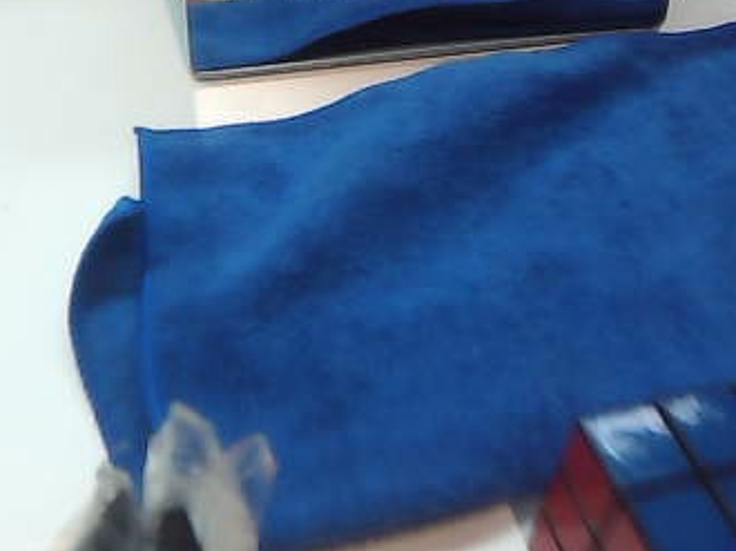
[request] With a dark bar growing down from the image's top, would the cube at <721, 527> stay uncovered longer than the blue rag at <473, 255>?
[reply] yes
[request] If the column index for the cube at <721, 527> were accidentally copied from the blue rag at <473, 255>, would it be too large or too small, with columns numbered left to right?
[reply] too small
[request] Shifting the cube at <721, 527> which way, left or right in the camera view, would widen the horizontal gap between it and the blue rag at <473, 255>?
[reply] right
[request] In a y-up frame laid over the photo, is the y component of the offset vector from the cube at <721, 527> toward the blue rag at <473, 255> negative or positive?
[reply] positive
